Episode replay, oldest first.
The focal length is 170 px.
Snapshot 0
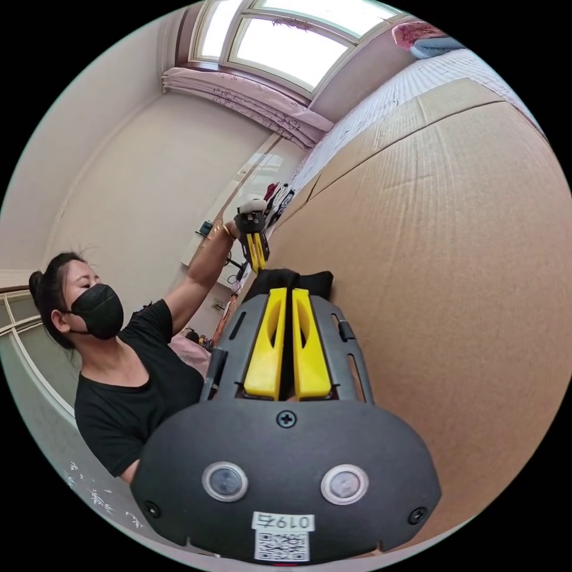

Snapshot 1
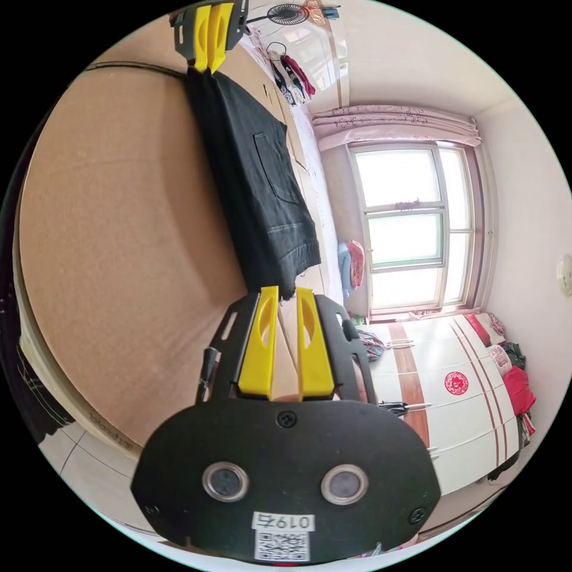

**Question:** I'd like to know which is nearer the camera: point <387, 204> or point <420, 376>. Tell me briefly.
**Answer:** Point <420, 376>, it seems.

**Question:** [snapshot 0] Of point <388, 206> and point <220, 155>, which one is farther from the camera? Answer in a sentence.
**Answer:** Point <220, 155> is the more distant one.

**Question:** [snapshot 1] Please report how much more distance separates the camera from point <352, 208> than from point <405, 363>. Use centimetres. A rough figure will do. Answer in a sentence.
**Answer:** Point <352, 208> is farther by 75 cm.

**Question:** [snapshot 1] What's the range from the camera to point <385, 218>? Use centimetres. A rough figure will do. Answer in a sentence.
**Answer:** I'd say 366 cm.

